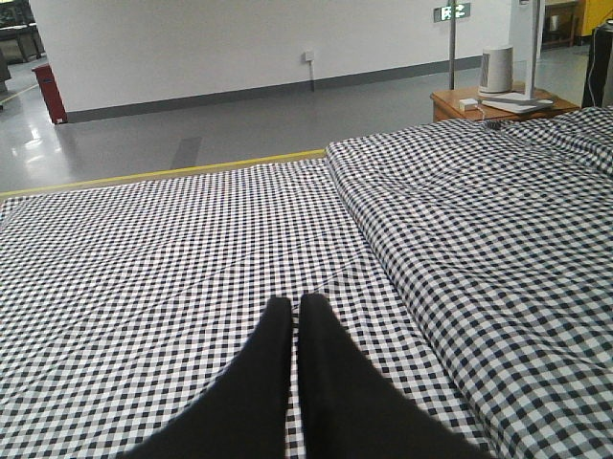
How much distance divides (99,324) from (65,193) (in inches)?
32.62

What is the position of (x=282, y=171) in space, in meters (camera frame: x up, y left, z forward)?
(0.122, 0.041, 1.484)

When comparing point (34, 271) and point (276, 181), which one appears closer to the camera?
point (34, 271)

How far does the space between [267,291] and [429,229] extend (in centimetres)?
33.3

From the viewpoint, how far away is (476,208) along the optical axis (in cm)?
94.4

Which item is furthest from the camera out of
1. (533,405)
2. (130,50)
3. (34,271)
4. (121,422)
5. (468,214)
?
(130,50)

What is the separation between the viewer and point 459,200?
3.273 ft

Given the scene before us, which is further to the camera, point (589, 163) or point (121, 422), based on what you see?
point (589, 163)

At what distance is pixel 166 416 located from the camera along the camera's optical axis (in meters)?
0.673

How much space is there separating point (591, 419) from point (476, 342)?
156mm

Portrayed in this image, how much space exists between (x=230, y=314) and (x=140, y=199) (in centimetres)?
69.7

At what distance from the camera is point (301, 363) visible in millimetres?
102

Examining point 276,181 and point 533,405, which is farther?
point 276,181

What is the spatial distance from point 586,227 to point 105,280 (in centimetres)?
93.6

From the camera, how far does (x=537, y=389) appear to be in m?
0.540

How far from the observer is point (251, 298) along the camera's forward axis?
2.962 ft

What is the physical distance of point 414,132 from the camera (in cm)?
140.8

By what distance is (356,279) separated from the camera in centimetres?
91.3

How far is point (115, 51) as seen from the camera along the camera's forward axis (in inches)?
175.29

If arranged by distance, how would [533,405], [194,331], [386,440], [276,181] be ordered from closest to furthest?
[386,440] < [533,405] < [194,331] < [276,181]

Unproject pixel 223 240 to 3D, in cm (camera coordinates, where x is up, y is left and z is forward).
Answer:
(-7.1, 17.0, 112.8)

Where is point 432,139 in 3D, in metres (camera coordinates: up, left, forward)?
(0.199, -0.382, 1.322)

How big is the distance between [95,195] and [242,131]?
2.370 m
